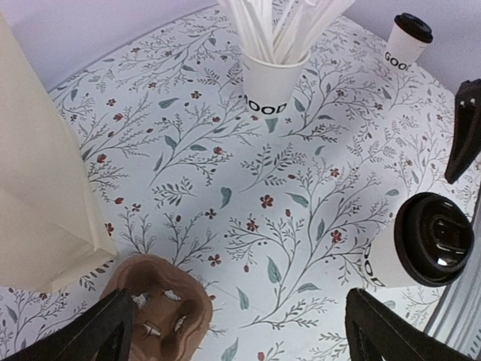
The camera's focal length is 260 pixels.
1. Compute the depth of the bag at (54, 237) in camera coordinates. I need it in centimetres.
I'd say 16.4 cm.
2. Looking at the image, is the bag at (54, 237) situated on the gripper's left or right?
Left for the bag at (54, 237).
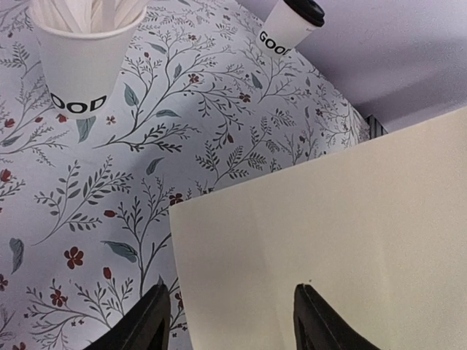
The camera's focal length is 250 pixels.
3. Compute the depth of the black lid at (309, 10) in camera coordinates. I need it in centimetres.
I'd say 32.2 cm.
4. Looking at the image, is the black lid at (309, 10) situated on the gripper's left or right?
Right for the black lid at (309, 10).
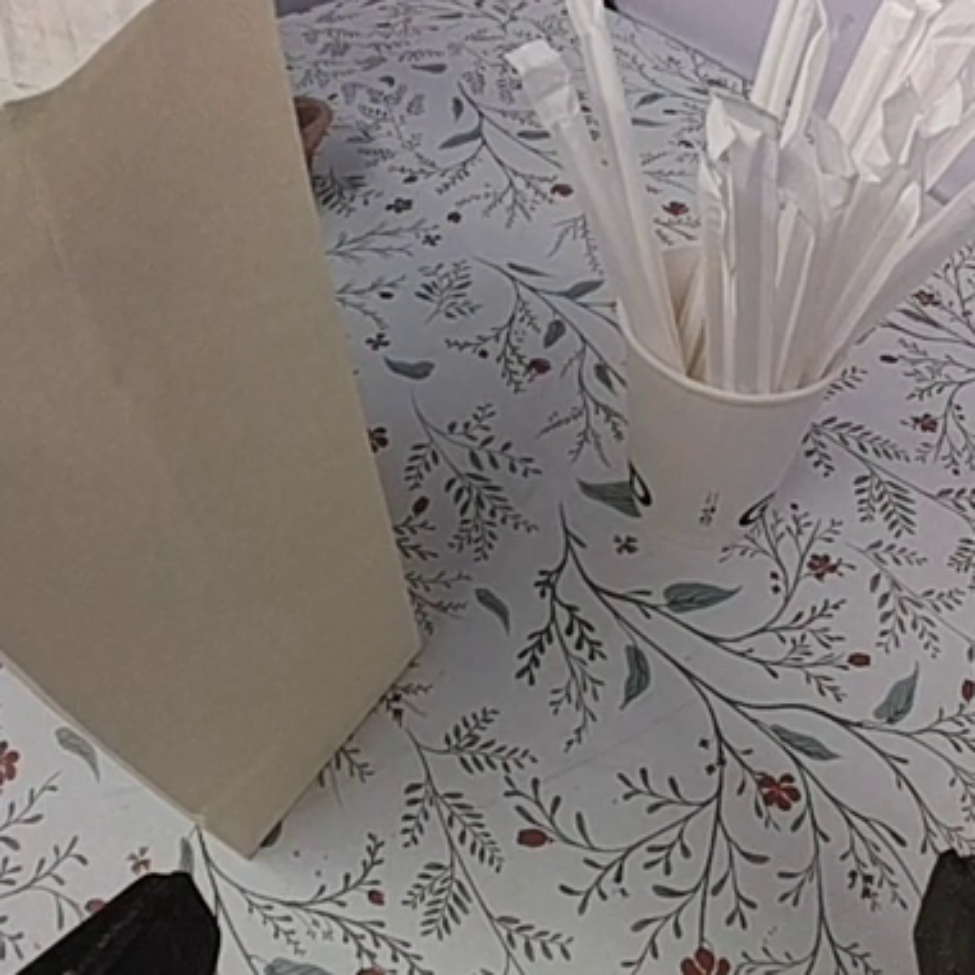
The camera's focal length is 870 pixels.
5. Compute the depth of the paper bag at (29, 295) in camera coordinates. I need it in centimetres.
I'd say 12.4 cm.
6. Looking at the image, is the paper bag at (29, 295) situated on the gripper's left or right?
Left for the paper bag at (29, 295).
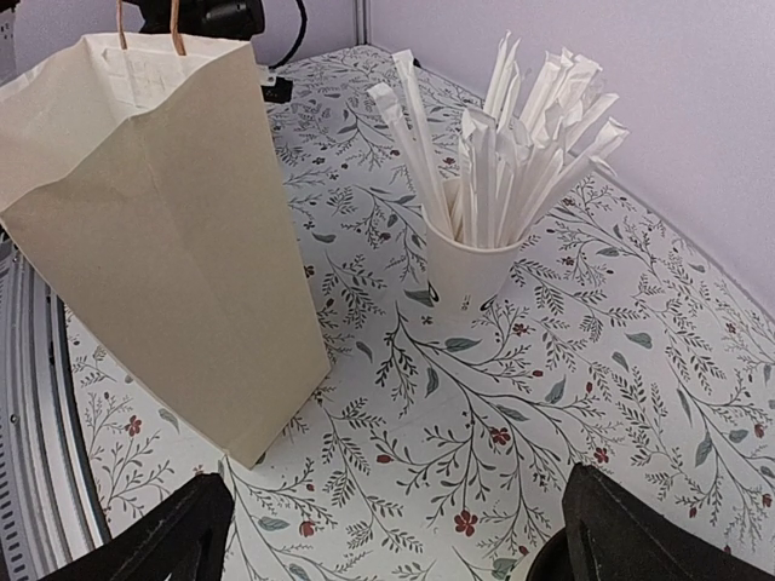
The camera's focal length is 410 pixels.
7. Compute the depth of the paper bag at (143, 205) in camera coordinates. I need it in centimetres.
I'd say 12.5 cm.
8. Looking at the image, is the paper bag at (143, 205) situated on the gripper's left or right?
Left for the paper bag at (143, 205).
